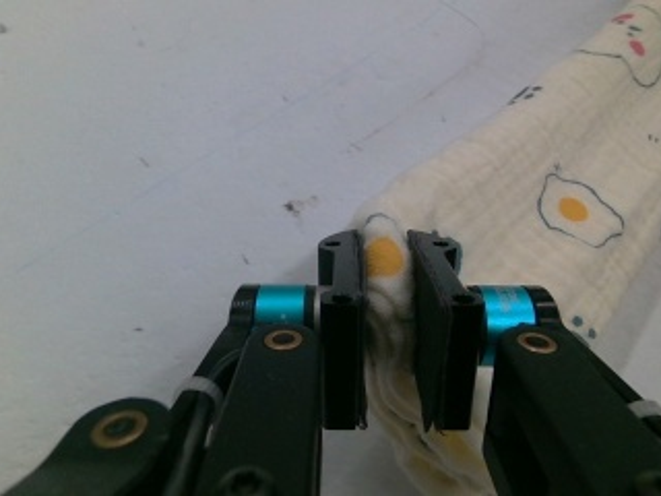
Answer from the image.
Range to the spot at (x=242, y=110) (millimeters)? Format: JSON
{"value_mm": 189}
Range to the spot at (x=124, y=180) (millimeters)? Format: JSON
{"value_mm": 162}
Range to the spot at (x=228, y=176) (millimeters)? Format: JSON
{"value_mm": 169}
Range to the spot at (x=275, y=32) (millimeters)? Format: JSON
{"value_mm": 223}
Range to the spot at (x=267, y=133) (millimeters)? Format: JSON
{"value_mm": 184}
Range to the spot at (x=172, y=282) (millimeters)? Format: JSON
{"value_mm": 143}
